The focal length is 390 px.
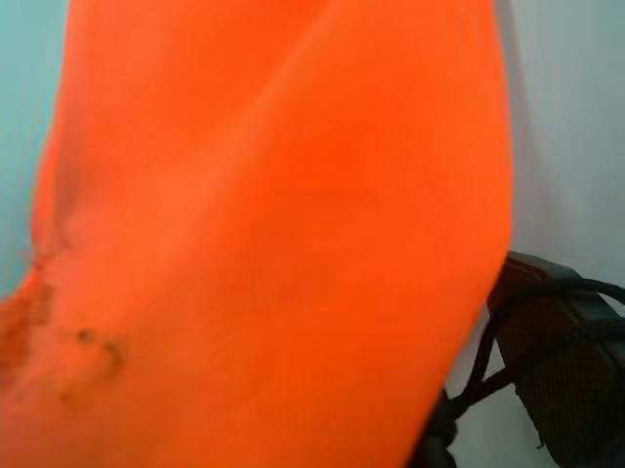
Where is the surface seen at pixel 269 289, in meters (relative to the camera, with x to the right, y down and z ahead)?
(-0.007, 0.010, 0.066)

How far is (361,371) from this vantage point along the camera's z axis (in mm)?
61

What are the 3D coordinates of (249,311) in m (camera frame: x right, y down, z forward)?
(-0.010, 0.013, 0.065)

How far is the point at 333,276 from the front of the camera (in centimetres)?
6.6

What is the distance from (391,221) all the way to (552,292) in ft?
0.102

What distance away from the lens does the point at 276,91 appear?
0.335 feet

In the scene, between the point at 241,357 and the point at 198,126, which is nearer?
the point at 241,357

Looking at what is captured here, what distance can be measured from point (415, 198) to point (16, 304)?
86 millimetres

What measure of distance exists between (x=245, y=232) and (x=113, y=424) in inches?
1.76

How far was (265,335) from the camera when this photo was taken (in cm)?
6.4

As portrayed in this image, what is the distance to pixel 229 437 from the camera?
6.8cm

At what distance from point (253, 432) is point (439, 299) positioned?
0.135 ft

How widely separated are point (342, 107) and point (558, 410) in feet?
0.236

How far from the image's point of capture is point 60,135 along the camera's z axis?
0.098 metres

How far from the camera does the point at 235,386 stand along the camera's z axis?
6.5 centimetres

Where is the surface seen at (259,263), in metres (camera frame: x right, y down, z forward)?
(-0.008, 0.005, 0.068)

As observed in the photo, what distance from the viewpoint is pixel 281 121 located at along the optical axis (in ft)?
0.269

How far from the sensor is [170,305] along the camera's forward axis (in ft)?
0.224

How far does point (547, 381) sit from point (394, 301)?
0.113ft
